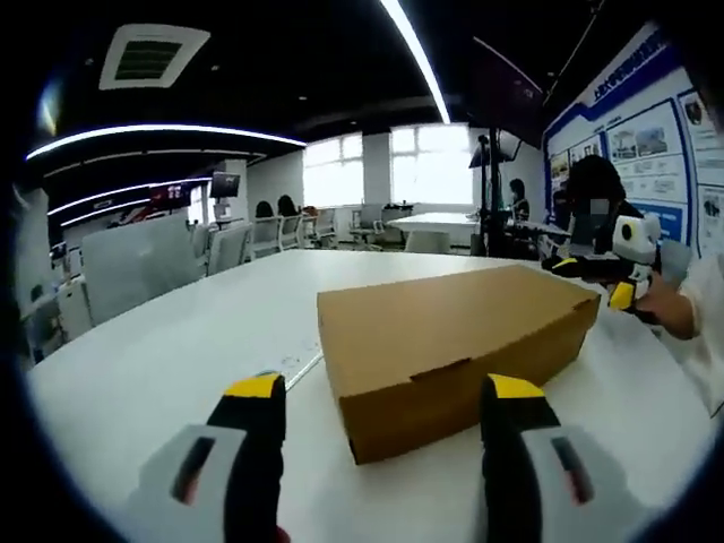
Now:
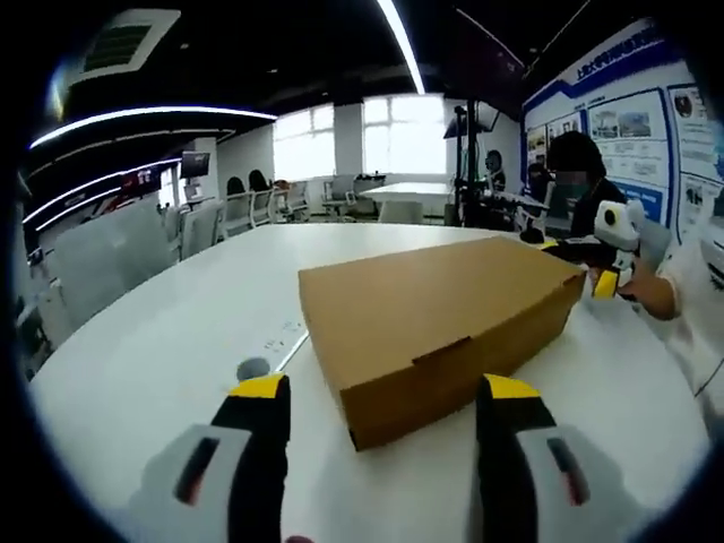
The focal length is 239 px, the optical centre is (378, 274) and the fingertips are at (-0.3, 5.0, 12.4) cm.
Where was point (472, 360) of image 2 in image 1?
[476, 380]
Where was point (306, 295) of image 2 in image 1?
[322, 315]
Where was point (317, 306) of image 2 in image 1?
[331, 324]
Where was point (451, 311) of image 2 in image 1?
[460, 334]
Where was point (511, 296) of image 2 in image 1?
[522, 321]
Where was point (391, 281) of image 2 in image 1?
[406, 304]
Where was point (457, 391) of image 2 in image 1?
[461, 408]
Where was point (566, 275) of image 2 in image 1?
[579, 299]
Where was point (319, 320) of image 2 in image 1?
[331, 337]
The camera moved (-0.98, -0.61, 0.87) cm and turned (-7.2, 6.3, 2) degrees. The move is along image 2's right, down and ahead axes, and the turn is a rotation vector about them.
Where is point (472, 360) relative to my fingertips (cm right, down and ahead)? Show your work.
Same point in image 1: (476, 380)
Lens distortion: too large to triangulate
Depth by eye ≈ 14.0 cm
Right of the camera ≈ 6.1 cm
Down from the camera ≈ 5.6 cm
From the fingertips = (right, down, depth) − fingertips = (6.1, 5.6, 14.0) − (-0.3, 5.0, 12.4) = (6.4, 0.6, 1.6) cm
Between the fingers? no
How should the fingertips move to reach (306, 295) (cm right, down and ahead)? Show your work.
Same point in image 1: (322, 315)
Lens distortion: too large to triangulate
Depth by eye ≈ 18.3 cm
Right of the camera ≈ -5.8 cm
Down from the camera ≈ 1.7 cm
From the fingertips = (right, down, depth) − fingertips = (-5.8, 1.7, 18.3) − (-0.3, 5.0, 12.4) = (-5.5, -3.3, 5.9) cm
Between the fingers? no
